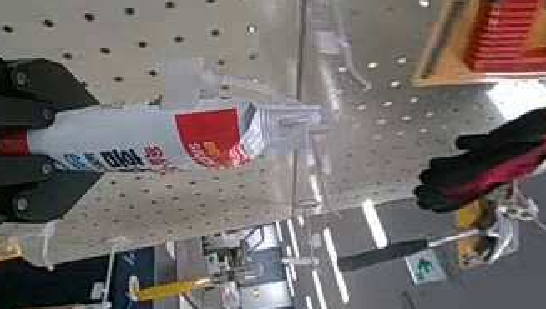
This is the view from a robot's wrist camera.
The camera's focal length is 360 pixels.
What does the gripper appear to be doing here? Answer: Handling a tube at a pegboard display
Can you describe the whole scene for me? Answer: The view is turned sideways and shows a pegboard display with hooks, in what looks like a store. Black gripper jaws hold a mostly white tube with a red section, and dark gloves and a few tools hang nearby. Bright strip lights and a green and white sign can be seen in the background.
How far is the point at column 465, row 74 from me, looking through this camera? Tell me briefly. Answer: Its depth is about 24.7 cm.
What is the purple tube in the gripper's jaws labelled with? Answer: The tube isn't purple; it's mostly white with a red section, and has printed lettering.
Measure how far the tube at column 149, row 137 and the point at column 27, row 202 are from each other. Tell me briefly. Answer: My estimate is 4.4 cm.
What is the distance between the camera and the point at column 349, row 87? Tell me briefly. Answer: 35.6 cm, roughly.
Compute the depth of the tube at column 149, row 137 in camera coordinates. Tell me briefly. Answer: 10.4 cm.
